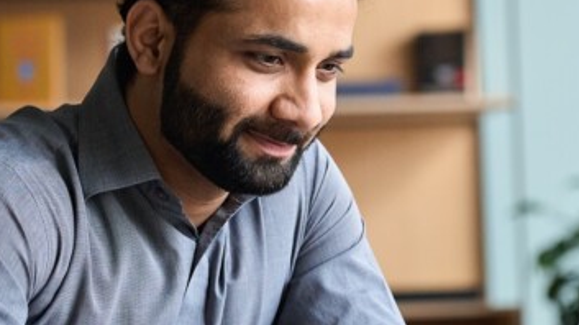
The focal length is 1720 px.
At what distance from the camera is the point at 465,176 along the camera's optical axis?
528 centimetres

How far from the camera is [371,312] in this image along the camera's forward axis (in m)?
1.89

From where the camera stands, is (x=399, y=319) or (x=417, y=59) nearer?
(x=399, y=319)

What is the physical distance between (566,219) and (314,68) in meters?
3.94

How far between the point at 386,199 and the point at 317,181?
3.29m

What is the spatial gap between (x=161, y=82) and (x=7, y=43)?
329 centimetres

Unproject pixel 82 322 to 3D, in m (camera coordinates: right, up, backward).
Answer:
(-0.20, -0.15, -1.66)

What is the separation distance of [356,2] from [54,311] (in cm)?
43

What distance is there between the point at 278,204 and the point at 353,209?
167 millimetres

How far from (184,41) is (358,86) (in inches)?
129

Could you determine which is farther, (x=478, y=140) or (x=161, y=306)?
(x=478, y=140)

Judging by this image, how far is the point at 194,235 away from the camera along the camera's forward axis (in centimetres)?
178

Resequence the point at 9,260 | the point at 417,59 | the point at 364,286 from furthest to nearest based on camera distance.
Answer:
the point at 417,59 > the point at 364,286 > the point at 9,260

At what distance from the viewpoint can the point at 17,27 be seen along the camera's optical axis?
5.00 meters

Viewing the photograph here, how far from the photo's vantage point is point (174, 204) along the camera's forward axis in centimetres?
175

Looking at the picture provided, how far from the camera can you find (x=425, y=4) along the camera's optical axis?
5296 mm

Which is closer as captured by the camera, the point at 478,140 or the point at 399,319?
the point at 399,319

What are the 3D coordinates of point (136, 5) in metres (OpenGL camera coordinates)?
(-0.16, 0.16, -1.81)

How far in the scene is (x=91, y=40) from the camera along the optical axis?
204 inches

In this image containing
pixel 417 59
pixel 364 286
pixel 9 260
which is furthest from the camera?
pixel 417 59

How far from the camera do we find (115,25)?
17.2ft

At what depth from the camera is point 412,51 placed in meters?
5.26

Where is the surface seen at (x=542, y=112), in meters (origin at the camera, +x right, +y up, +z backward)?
(0.82, 0.16, -5.56)
